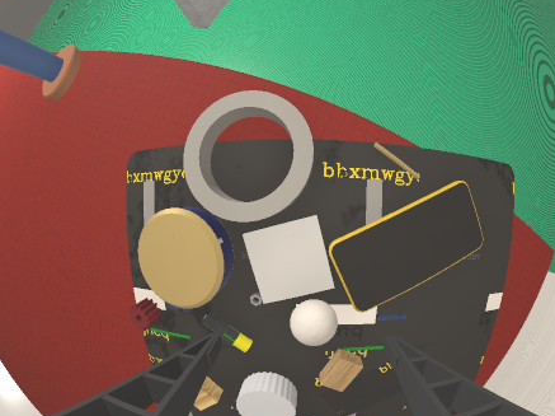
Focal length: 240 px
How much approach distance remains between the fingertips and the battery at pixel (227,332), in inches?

Around 4.0 in forward.

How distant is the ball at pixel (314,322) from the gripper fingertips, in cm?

I estimate 8.2 cm.

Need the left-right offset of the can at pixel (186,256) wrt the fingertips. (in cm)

It's 9.2 cm left.

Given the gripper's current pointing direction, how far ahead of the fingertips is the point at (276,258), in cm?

The point at (276,258) is 11.0 cm ahead.

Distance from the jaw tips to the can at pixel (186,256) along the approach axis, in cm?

Something like 8.0 cm.

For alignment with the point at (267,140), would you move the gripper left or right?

For the point at (267,140), it's left.

